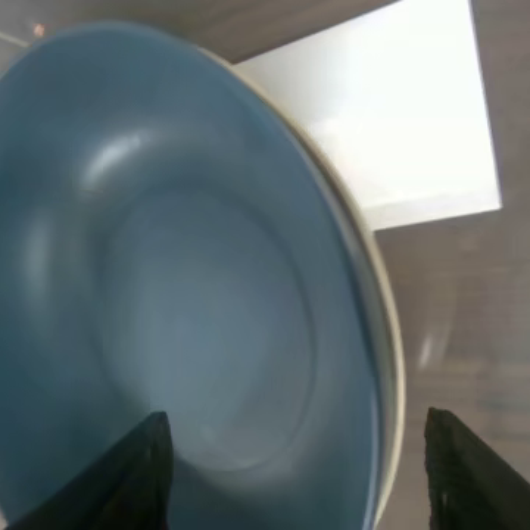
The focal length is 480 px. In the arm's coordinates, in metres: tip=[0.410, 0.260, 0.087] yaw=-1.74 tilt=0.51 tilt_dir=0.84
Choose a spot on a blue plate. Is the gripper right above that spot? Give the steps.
Blue plate: pixel (149, 292)
Where the gripper would land: (396, 320)
Gap right in the image: about -0.111 m
Gap up in the image: about 0.001 m
Image right, in the arm's axes = (cos(yaw), sin(yaw)) = (cos(-1.74), sin(-1.74)) = (-0.168, -0.986)
Image up, in the arm's axes = (-sin(yaw), cos(yaw)) = (0.986, -0.168)
Move = gap right * image right + gap up * image up = -0.111 * (-0.168, -0.986) + 0.001 * (0.986, -0.168) = (0.020, 0.109) m
Goal = tip + move = (0.410, 0.260) + (0.020, 0.109) = (0.430, 0.369) m
Length of the move = sqrt(0.020^2 + 0.109^2) = 0.111 m
Lined up (within 0.02 m)? 0.111 >= 0.02, so no
